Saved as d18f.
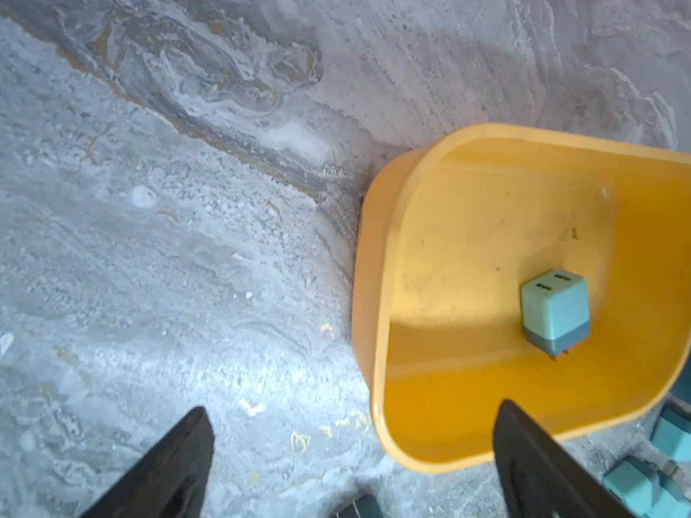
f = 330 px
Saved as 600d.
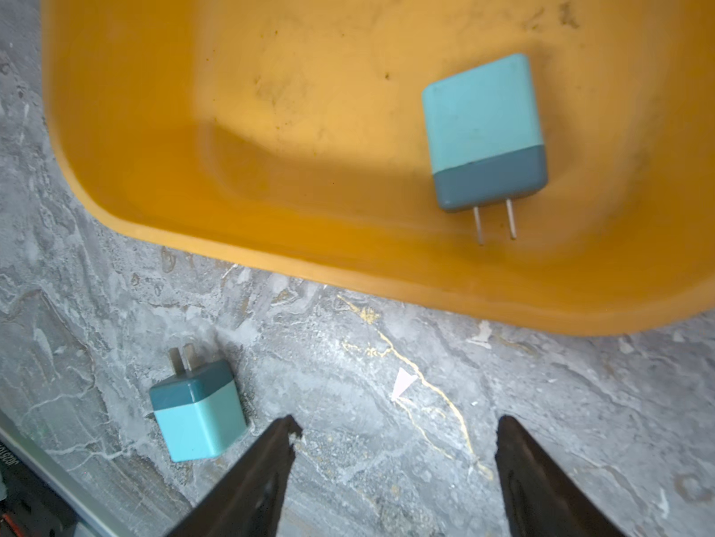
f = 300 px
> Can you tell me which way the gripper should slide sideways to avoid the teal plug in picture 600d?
Right.
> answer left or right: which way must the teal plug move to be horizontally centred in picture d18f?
Left.
